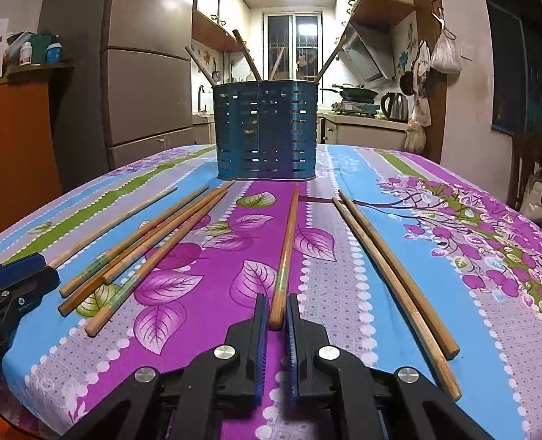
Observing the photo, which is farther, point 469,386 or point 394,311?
point 394,311

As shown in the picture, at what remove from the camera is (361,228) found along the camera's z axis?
0.219 meters

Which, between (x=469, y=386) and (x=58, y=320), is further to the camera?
(x=58, y=320)

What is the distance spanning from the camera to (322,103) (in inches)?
125.69

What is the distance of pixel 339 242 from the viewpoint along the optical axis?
0.652 feet

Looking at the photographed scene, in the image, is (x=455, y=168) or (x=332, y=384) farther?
(x=455, y=168)

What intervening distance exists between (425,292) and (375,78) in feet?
8.231

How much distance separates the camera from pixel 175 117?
1.049 meters

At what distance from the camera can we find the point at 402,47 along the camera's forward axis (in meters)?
1.501

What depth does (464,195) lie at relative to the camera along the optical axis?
0.980ft

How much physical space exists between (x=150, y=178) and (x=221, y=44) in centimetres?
286.9

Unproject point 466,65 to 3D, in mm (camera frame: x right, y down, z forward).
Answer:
(1056, -872, 931)

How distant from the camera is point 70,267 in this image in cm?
16.8

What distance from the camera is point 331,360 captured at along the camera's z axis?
7.0 cm

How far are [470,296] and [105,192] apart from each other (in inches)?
18.53

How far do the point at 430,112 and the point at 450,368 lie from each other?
4.918 ft

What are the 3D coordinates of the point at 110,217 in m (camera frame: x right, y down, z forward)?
(-0.185, -0.005, 0.260)

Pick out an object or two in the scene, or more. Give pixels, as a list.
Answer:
- barred window (294, 45)
